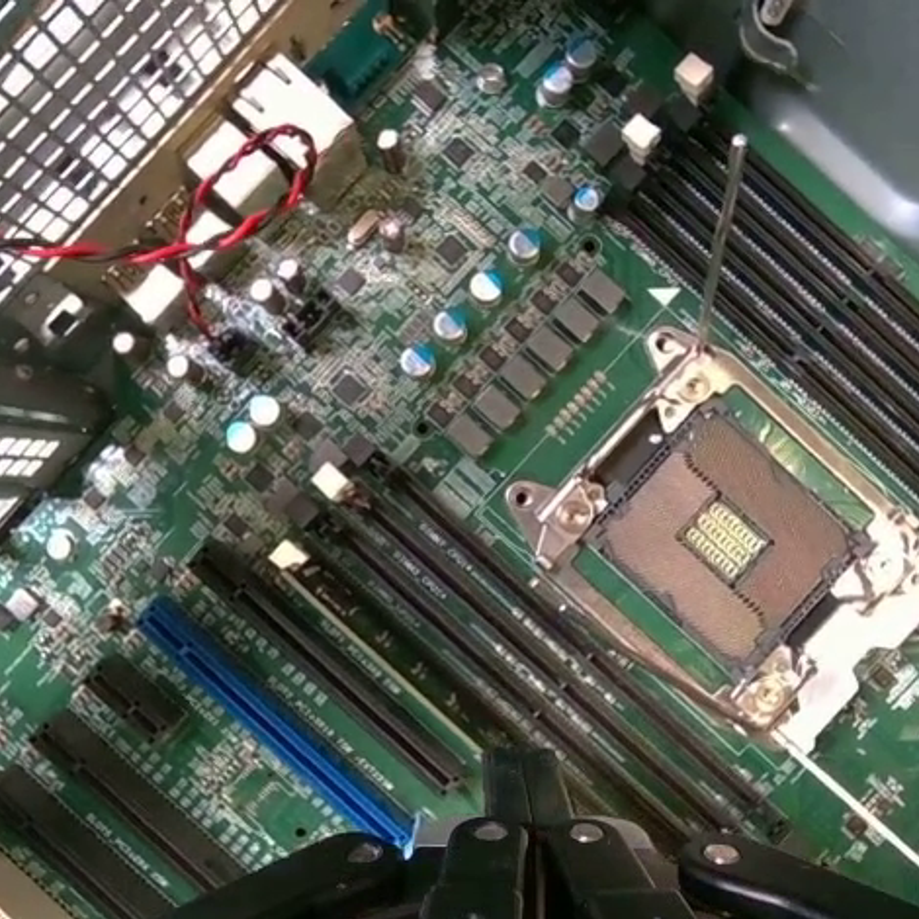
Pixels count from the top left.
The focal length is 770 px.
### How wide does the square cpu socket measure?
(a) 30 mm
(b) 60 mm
b

